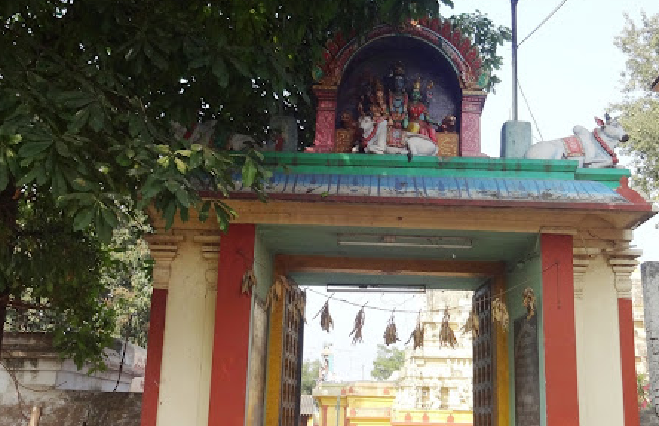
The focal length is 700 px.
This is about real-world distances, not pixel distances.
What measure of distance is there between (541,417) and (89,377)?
5.31m

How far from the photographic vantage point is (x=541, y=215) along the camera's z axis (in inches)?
259

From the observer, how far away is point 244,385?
6.33 metres

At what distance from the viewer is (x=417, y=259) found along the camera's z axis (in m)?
8.16

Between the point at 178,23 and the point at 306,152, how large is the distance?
6.53 ft

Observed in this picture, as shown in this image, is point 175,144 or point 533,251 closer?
point 175,144

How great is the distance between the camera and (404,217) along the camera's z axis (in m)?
6.73

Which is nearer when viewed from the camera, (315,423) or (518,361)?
(518,361)

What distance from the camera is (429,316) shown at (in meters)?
20.9

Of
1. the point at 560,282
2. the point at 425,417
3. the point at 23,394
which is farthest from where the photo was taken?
the point at 425,417

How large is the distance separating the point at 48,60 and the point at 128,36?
0.61 metres

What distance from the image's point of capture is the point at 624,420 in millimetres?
6373

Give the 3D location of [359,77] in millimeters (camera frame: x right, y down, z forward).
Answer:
(348, -1514, 7978)

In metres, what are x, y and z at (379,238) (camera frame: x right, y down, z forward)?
(0.51, 0.26, 7.13)

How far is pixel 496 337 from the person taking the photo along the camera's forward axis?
7873 mm

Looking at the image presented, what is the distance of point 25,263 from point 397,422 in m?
15.0

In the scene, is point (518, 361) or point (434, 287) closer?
point (518, 361)

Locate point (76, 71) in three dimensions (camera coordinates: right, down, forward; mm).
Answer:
(-1697, -944, 4900)

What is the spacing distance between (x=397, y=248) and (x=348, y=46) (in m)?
2.20

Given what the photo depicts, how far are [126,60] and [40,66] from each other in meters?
0.58

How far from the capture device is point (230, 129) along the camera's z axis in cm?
671

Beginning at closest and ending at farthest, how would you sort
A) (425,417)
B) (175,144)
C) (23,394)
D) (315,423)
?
(175,144) → (23,394) → (425,417) → (315,423)

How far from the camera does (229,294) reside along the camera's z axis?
654 centimetres
